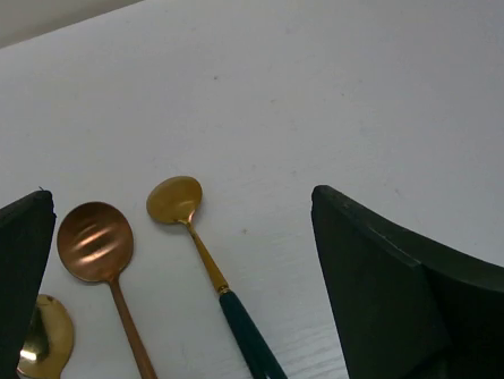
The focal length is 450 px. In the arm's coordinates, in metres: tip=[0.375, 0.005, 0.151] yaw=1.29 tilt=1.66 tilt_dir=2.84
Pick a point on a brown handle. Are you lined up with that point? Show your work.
Brown handle: pixel (144, 362)
Going straight down, the gripper lands at: (245, 337)
Gap right in the picture ≈ -0.055 m
Gap up in the picture ≈ -0.008 m
Picture right, in the arm's axes = (cos(yaw), sin(yaw)) = (cos(1.29), sin(1.29)) = (0.277, 0.961)
Picture up, in the arm's axes = (-sin(yaw), cos(yaw)) = (-0.961, 0.277)
Move = gap right × picture right + gap up × picture up = -0.055 × (0.277, 0.961) + (-0.008) × (-0.961, 0.277) = (-0.008, -0.055) m
Goal = tip + move = (0.375, 0.005) + (-0.008, -0.055) = (0.367, -0.050) m
Length of the move = √((-0.008)² + (-0.055)²) = 0.056 m
Lined up (within 0.02 m)? 0.056 ≥ 0.02, so no
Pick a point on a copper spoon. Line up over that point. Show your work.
Copper spoon: pixel (94, 235)
Going straight down, the gripper lands at: (245, 337)
Gap right in the picture ≈ -0.091 m
Gap up in the picture ≈ 0.070 m
Picture right, in the arm's axes = (cos(yaw), sin(yaw)) = (cos(1.29), sin(1.29)) = (0.277, 0.961)
Picture up, in the arm's axes = (-sin(yaw), cos(yaw)) = (-0.961, 0.277)
Move = gap right × picture right + gap up × picture up = -0.091 × (0.277, 0.961) + 0.070 × (-0.961, 0.277) = (-0.092, -0.068) m
Goal = tip + move = (0.375, 0.005) + (-0.092, -0.068) = (0.283, -0.063) m
Length of the move = √((-0.092)² + (-0.068)²) = 0.114 m
Lined up to begin with (within 0.02 m)? 0.114 ≥ 0.02, so no
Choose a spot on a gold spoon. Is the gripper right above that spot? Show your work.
Gold spoon: pixel (45, 351)
Going straight down, the gripper lands at: (245, 337)
Gap right in the picture ≈ -0.114 m
Gap up in the picture ≈ 0.002 m
Picture right, in the arm's axes = (cos(yaw), sin(yaw)) = (cos(1.29), sin(1.29)) = (0.277, 0.961)
Picture up, in the arm's axes = (-sin(yaw), cos(yaw)) = (-0.961, 0.277)
Move = gap right × picture right + gap up × picture up = -0.114 × (0.277, 0.961) + 0.002 × (-0.961, 0.277) = (-0.034, -0.109) m
Goal = tip + move = (0.375, 0.005) + (-0.034, -0.109) = (0.341, -0.104) m
Length of the move = √((-0.034)² + (-0.109)²) = 0.114 m
Lined up (within 0.02 m)? 0.114 ≥ 0.02, so no
